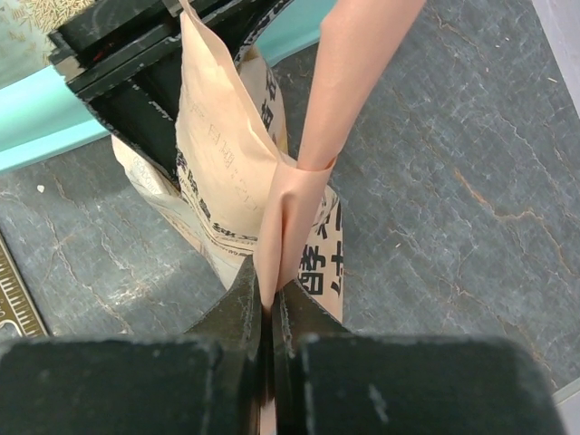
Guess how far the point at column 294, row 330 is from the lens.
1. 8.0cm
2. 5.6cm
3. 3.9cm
1.
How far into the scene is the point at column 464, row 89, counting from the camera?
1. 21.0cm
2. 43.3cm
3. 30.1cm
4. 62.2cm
2.
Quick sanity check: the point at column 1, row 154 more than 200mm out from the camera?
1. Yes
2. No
1.
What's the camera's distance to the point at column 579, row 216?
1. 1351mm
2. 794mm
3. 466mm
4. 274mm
3.
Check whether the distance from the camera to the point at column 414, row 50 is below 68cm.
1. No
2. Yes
2.
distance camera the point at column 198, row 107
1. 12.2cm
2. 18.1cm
1.
